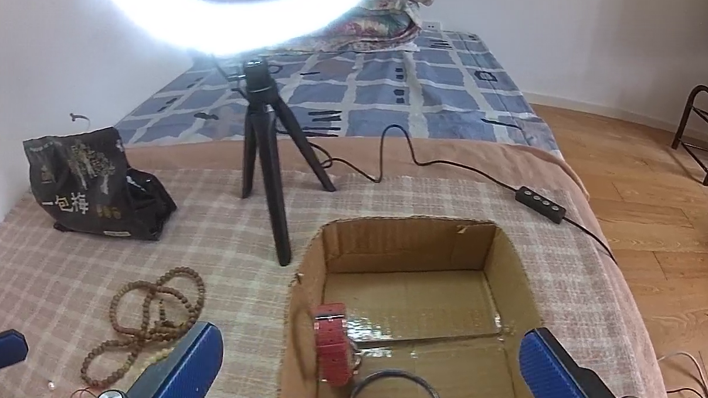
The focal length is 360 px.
| gripper opening for the red watch strap | 26 mm |
| depth to the black tripod | 339 mm |
| which nearer the red watch strap or the shallow cardboard box | The red watch strap |
